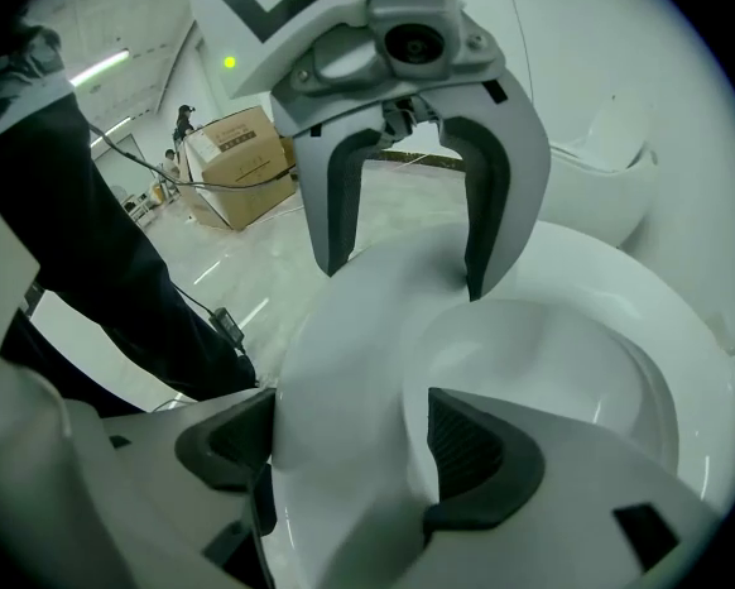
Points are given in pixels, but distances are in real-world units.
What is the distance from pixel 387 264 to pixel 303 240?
863 millimetres

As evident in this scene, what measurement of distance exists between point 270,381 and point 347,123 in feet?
2.049

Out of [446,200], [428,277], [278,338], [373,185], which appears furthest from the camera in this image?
[373,185]

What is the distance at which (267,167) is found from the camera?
100.1 centimetres

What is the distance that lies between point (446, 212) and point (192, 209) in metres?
1.820

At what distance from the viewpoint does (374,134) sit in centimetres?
7.8

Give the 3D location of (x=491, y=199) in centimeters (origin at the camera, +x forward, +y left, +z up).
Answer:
(7.9, -6.0, 4.6)

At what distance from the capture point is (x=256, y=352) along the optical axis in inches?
22.48

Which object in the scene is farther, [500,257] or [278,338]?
[278,338]

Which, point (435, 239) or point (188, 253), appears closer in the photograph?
point (435, 239)

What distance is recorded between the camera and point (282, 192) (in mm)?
1191

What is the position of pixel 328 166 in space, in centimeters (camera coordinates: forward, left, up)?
(9.2, 2.0, 7.0)

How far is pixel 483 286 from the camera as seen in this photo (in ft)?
0.355

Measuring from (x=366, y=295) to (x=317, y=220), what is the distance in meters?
0.056

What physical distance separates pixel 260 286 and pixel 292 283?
158 mm

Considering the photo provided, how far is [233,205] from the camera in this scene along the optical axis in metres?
0.943

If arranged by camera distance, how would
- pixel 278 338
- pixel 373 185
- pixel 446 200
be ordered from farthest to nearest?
pixel 373 185
pixel 446 200
pixel 278 338

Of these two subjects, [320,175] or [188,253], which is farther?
[188,253]

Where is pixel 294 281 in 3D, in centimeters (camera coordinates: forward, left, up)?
(73.7, 29.2, 5.5)

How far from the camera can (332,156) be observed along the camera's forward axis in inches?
3.46

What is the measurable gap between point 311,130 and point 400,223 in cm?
84.5

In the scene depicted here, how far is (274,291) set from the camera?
720 mm

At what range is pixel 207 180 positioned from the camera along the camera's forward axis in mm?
732
